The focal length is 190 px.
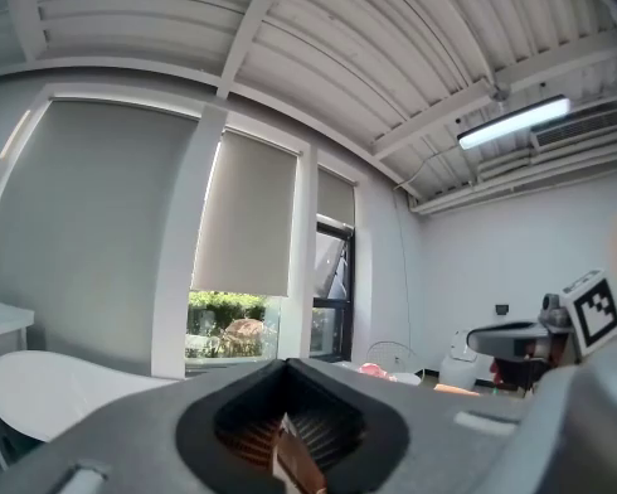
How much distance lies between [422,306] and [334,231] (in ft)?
5.950

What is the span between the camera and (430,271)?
109.80 inches

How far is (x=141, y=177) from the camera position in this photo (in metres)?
1.032

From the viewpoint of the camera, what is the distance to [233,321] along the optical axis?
1424 mm

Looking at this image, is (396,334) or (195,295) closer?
(195,295)

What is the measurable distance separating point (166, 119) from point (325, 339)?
8.858 ft

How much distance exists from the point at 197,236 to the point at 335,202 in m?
1.533

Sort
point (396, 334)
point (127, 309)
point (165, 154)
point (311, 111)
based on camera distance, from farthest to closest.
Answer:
point (396, 334) > point (311, 111) > point (165, 154) > point (127, 309)

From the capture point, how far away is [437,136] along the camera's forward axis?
185.6cm

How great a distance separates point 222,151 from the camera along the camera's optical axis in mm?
1444

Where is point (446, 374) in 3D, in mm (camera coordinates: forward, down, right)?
(1676, 1411, 1634)

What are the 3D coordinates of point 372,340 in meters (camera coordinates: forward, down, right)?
(1.799, 0.957, 0.678)

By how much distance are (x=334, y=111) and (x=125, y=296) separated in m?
2.369

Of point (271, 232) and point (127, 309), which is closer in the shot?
point (127, 309)

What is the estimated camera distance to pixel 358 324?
1.938 meters

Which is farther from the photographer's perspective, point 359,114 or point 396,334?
point 396,334

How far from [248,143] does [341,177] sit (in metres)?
1.146

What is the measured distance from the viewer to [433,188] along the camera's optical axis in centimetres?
281.2

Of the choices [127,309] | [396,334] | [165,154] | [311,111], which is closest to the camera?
[127,309]

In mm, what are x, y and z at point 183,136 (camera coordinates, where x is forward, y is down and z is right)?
(1257, -936, -994)

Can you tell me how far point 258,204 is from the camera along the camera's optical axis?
1.554m

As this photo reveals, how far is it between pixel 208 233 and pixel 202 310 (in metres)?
0.616

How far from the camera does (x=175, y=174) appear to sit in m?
1.187
